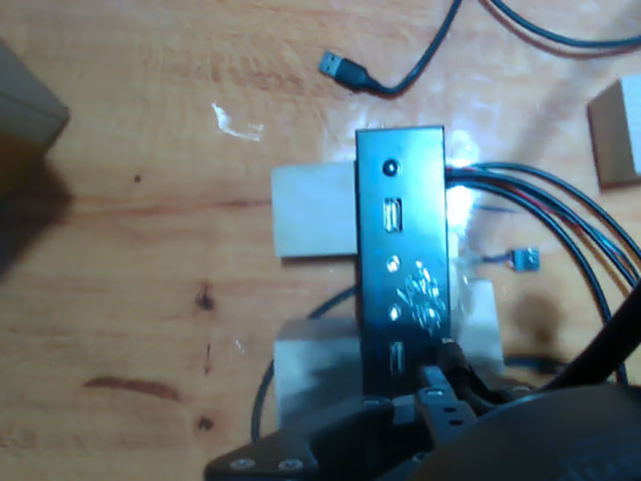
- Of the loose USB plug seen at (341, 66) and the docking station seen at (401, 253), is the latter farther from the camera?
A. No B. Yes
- A.
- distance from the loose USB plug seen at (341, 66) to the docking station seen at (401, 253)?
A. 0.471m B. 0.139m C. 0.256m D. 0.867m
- B.
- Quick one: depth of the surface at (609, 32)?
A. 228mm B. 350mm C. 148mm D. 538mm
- B.
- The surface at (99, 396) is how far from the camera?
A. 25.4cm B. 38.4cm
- B.
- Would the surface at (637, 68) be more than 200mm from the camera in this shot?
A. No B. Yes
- B.
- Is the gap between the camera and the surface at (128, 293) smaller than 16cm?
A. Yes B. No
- B.
